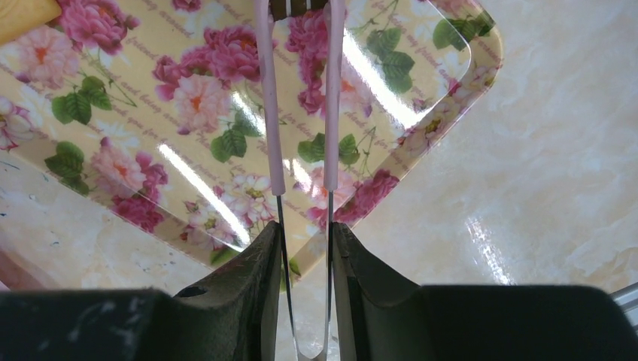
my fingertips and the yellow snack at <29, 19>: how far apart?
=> 167 mm
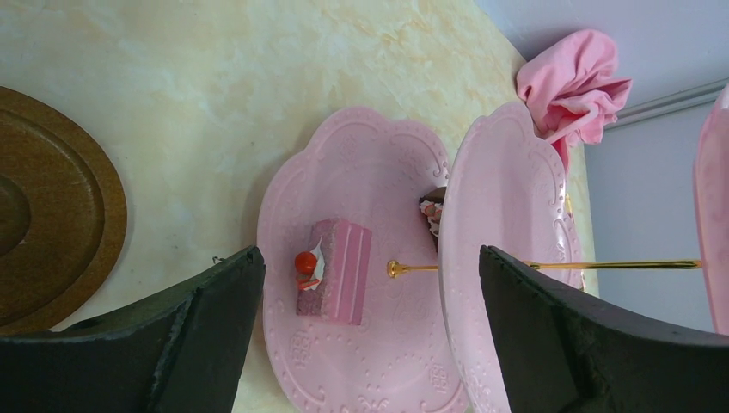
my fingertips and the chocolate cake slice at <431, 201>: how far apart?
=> 200 mm
